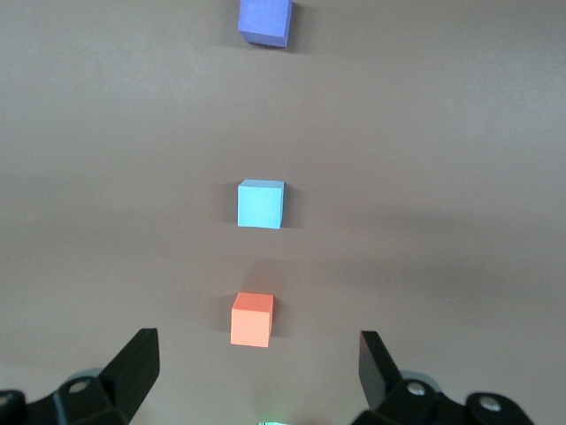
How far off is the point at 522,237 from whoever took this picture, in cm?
roughly 53.7 centimetres
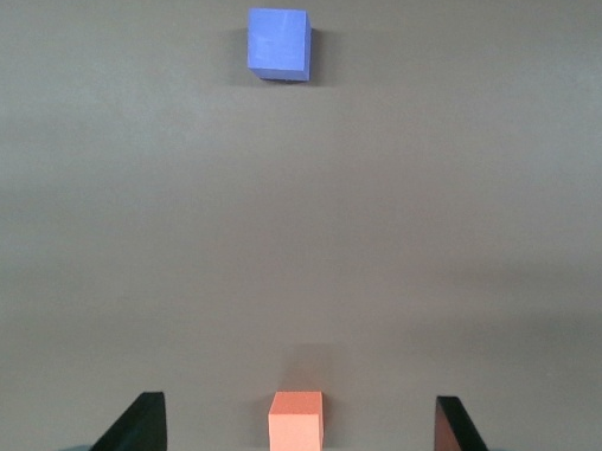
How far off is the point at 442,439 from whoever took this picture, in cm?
roughly 13.6 centimetres
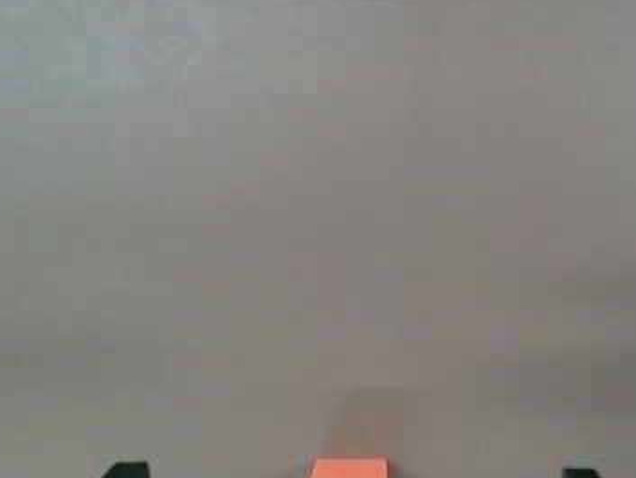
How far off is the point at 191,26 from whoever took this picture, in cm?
roughly 55.6 centimetres
